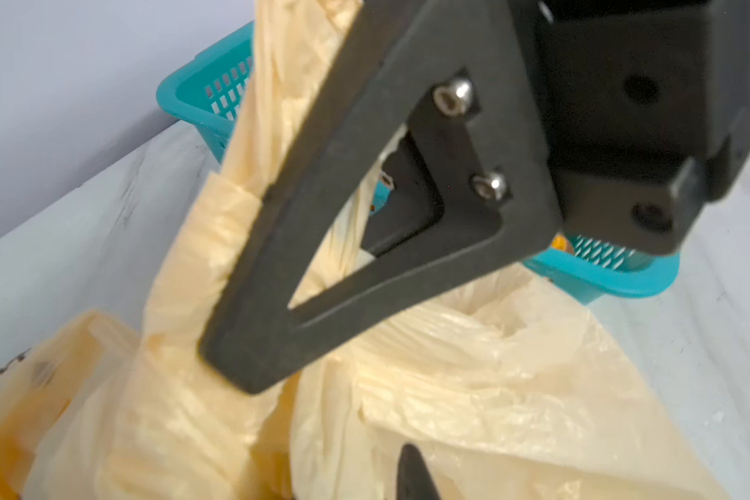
Is the teal basket located at (213,82) positioned to the left or right of the gripper in this frame?
Answer:
Left
What advance is still needed to bring the fingertips level with the teal basket located at (213,82), in centimetres?
Answer:
30.2 cm
